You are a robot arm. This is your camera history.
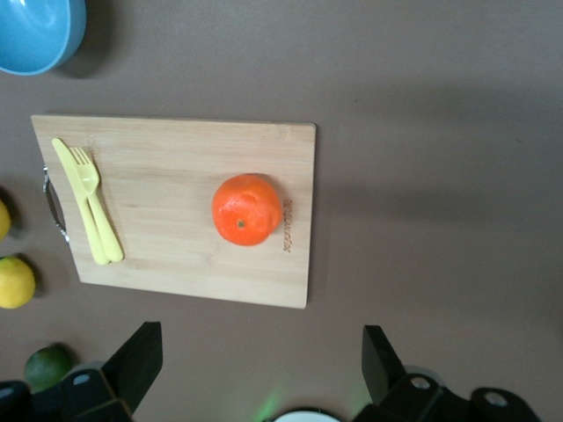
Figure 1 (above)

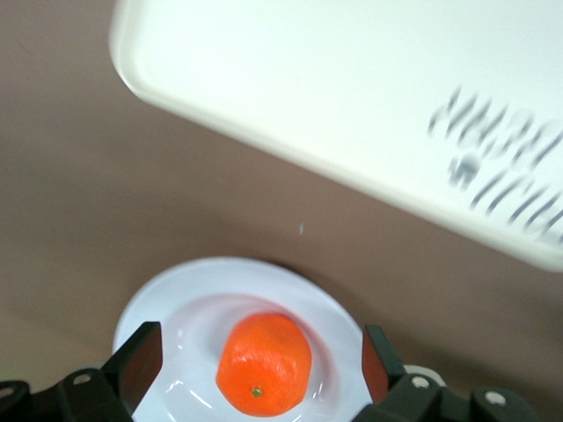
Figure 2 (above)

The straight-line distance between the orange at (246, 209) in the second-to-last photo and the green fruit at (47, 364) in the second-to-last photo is 48.2cm.
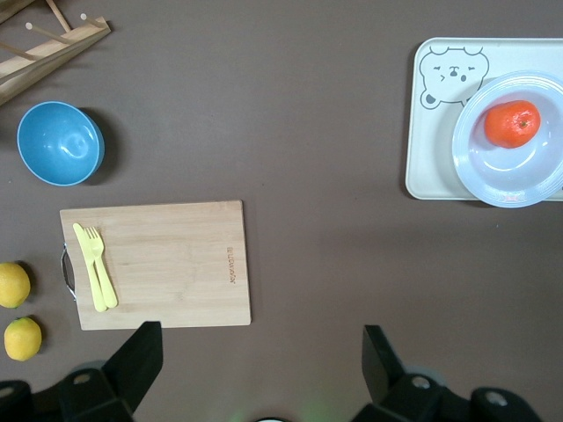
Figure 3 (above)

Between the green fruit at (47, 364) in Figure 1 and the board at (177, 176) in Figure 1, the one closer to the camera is the board.
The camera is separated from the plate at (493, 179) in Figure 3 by 59.6cm.
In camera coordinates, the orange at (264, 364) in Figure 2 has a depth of 24.5cm.
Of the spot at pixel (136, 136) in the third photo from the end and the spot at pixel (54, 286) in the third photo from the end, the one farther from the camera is the spot at pixel (54, 286) in the third photo from the end.
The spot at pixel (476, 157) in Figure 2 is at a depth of 23.2cm.
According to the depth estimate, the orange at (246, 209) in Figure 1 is 34.4cm from the camera.
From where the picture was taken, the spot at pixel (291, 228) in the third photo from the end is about 40.6cm away.
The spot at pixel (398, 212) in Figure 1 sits 39.0cm from the camera.
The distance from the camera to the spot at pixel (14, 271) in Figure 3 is 61.6cm.
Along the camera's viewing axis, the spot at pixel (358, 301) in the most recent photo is 64.8cm out.
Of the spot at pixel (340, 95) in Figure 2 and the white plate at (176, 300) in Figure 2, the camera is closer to the spot at pixel (340, 95) in Figure 2.
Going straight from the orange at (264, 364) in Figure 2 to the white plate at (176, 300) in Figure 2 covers 8.9cm.
